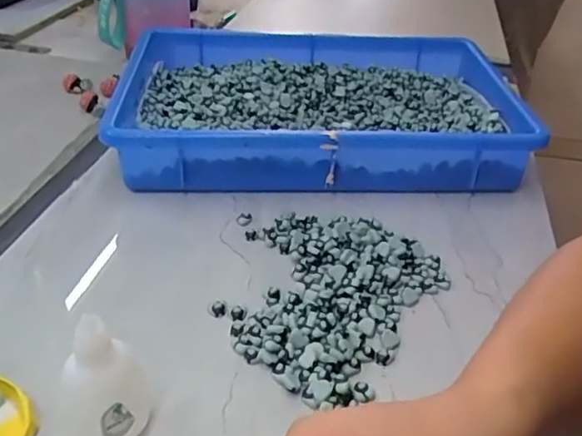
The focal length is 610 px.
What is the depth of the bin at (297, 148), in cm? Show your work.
Opposite edges: (99, 125), (546, 128)
Real span ≈ 43.6 cm
Span in pixels = √((546 - 99)² + (128 - 125)²) = 447 px
Distance = focal length × real span / span in pixels = 610 × 43.6 / 447 = 59.5 cm
